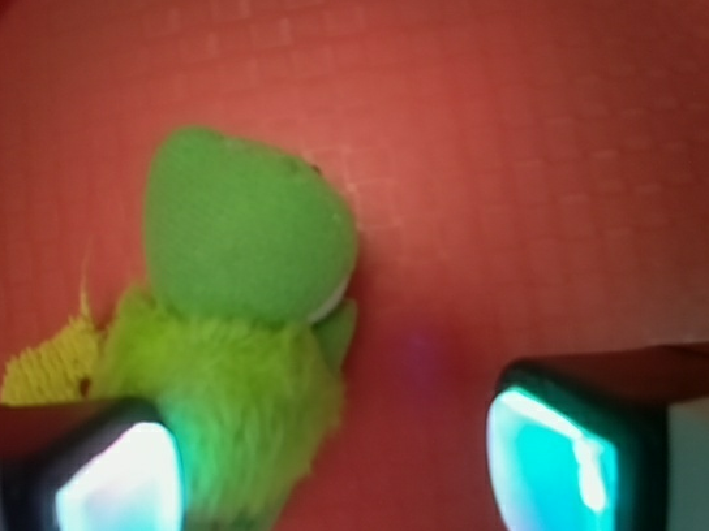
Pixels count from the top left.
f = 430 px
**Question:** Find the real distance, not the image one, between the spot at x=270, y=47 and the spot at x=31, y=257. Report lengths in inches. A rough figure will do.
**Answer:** 3in

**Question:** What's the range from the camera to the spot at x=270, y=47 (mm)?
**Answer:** 96mm

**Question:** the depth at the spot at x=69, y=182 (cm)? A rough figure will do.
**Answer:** 10cm

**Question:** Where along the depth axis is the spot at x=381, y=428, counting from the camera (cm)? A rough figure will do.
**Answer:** 9cm

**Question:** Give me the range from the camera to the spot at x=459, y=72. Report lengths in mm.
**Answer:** 95mm

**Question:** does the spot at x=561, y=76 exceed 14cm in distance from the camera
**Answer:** No

